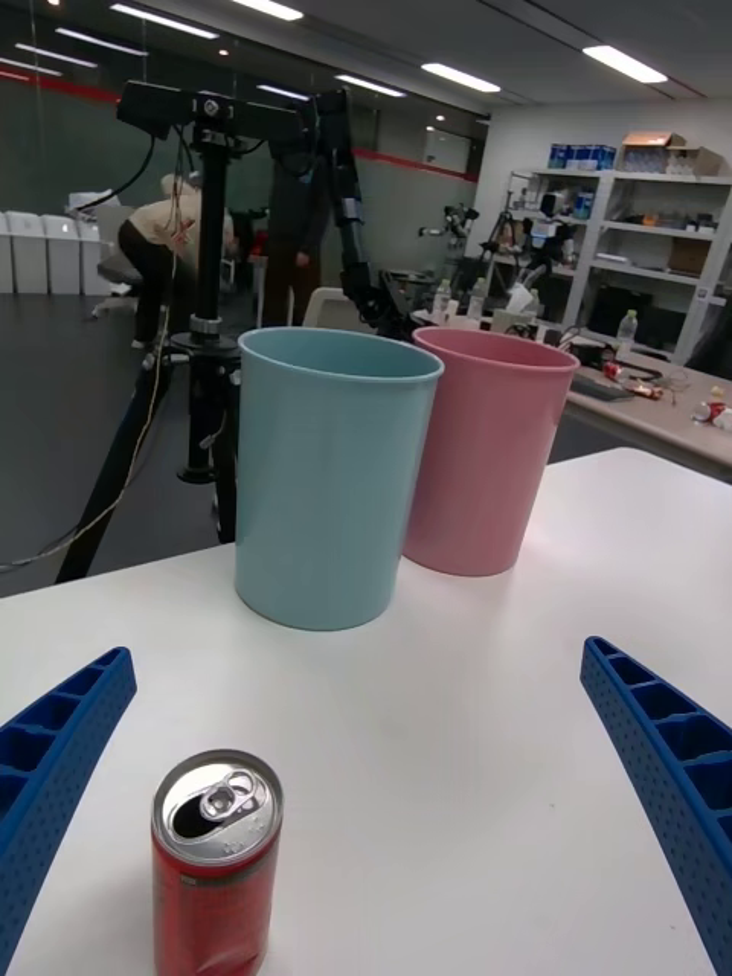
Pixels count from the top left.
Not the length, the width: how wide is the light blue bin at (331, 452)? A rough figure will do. 6 inches.
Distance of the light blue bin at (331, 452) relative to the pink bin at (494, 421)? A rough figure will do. 7 inches.
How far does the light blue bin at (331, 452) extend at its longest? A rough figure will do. 11 inches.
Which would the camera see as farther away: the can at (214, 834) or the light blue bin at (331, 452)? The light blue bin.
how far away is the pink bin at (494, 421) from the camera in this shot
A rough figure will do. 21 inches.
